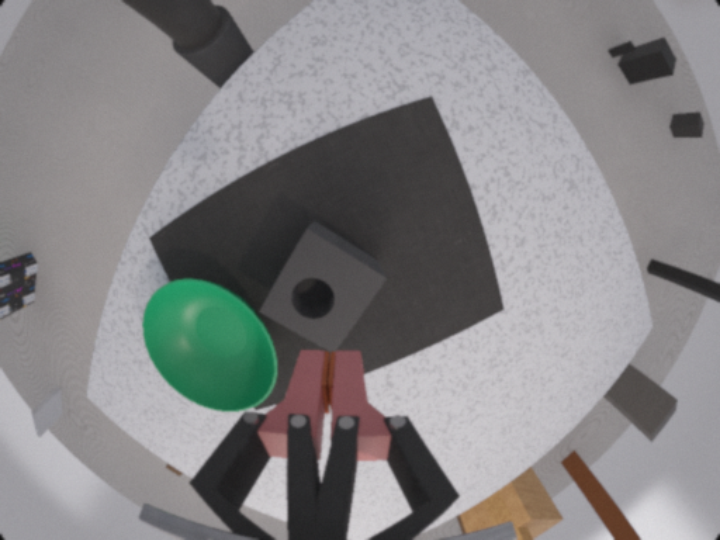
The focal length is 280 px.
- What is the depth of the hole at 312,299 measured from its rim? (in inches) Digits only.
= 1.6
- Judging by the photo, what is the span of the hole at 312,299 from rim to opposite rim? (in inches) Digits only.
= 1.7
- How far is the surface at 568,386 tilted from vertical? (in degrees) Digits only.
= 90
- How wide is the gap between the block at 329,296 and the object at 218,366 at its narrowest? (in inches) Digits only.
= 0.5
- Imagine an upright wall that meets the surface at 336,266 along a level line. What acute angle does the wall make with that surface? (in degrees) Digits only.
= 90
